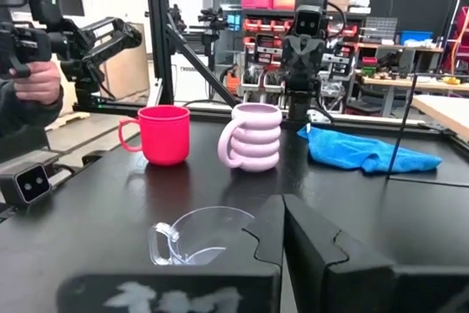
Q: What lateral offset separates the lilac mug at pixel (251,131) from the gripper's fingertips? (Unit: cm)
A: Left 1.6 centimetres
Q: What's the straight-line gap from fingertip to the red mug at pixel (162,121)? (Unit: cm)
A: Approx. 38.9 centimetres
Q: How far laterally do the gripper fingers have to travel to be aligned with the handle at pixel (232,163)? (Unit: cm)
A: Left 4.7 centimetres
Q: By how much should the gripper move forward to bring its tips level with the lilac mug at pixel (251,131)? (Unit: cm)
A: Approx. 34.7 centimetres
Q: Distance from the jaw tips to the handle at pixel (232,163) along the approach axis? (Unit: cm)
A: Approx. 32.8 centimetres
